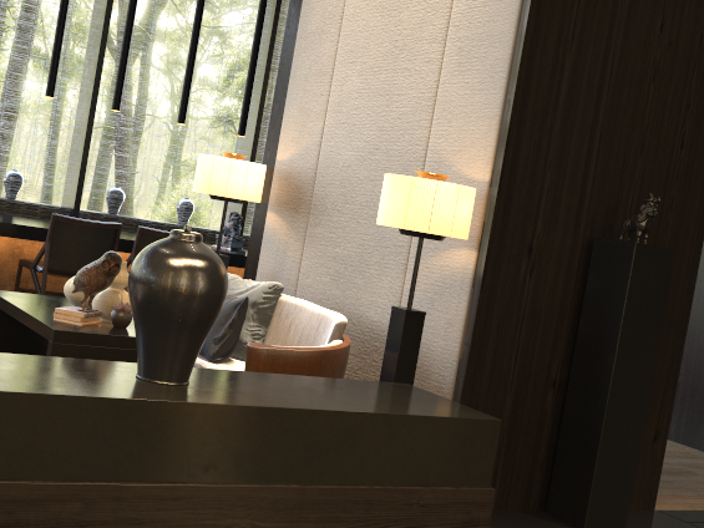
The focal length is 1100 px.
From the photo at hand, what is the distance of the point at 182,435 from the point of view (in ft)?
10.5

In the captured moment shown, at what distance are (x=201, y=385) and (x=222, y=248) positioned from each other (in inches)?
186

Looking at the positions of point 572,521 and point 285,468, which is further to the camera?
point 572,521

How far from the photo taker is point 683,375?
737 centimetres

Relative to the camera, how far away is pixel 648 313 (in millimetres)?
4591

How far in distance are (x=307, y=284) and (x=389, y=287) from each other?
0.75 meters

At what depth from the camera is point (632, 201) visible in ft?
16.0

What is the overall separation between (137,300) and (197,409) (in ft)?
1.32

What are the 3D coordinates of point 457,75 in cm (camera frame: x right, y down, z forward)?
(46, -83, 483)

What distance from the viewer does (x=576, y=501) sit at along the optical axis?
4612mm

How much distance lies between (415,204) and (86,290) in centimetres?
135

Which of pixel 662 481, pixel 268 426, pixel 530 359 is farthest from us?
pixel 662 481

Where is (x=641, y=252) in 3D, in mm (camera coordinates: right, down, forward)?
(1185, -49, 4523)

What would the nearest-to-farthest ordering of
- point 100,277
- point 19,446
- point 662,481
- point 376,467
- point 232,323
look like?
point 19,446 → point 376,467 → point 100,277 → point 232,323 → point 662,481

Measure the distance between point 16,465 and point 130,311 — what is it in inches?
62.1

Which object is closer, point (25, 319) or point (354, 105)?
point (25, 319)

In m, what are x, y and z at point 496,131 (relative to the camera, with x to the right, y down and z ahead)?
(0.60, -0.55, 4.56)

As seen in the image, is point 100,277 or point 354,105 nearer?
point 100,277

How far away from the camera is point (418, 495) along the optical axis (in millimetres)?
3638

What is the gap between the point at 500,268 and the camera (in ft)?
14.8

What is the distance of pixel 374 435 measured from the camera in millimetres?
3541

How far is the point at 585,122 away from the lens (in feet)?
15.3

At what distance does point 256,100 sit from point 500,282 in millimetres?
5663
